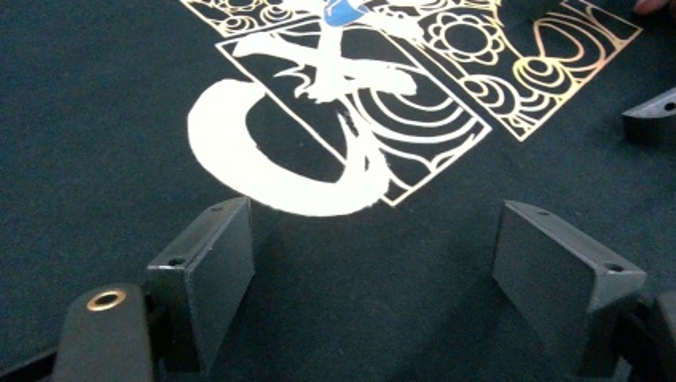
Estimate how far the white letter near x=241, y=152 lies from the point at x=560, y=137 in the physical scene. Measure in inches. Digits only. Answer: 4.8
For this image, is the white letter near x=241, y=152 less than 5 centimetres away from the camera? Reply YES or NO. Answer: NO
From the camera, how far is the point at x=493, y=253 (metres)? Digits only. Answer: 0.105
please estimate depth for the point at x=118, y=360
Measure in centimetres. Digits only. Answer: 4.6
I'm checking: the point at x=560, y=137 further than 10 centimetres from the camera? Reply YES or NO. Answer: YES
